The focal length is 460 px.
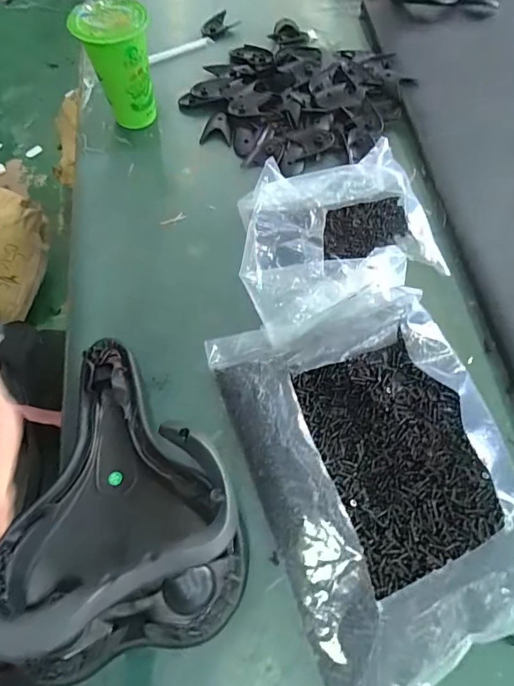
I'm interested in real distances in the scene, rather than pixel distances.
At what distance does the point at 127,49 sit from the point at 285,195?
0.238m

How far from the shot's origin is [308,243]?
48.6cm

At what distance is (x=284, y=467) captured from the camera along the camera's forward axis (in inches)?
15.57

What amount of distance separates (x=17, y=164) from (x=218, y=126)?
1237 millimetres

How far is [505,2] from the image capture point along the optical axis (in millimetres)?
690

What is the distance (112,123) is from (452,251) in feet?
1.532

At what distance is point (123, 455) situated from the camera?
386 millimetres

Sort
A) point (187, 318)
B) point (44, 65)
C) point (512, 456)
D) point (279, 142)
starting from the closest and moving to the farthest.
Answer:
point (512, 456) → point (187, 318) → point (279, 142) → point (44, 65)

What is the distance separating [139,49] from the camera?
0.513 meters

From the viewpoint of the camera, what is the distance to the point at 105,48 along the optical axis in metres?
0.506

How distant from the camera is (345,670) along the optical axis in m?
0.341

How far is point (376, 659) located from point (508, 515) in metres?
0.143

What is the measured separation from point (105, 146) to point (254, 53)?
261 millimetres

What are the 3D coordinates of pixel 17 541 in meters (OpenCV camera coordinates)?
(-0.169, 0.140, 0.337)

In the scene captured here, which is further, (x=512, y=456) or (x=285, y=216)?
(x=285, y=216)

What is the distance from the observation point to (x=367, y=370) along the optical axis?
17.28 inches

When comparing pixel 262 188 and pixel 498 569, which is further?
pixel 262 188

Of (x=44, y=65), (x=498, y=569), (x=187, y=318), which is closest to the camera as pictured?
(x=498, y=569)

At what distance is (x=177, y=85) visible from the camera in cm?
63.9

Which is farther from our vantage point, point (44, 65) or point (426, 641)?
point (44, 65)

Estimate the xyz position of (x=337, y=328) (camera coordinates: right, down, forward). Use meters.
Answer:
(0.083, -0.016, 0.469)

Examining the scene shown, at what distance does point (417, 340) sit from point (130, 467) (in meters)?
0.290

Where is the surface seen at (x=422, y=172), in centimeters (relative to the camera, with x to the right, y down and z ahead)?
(20.9, -21.6, 56.7)
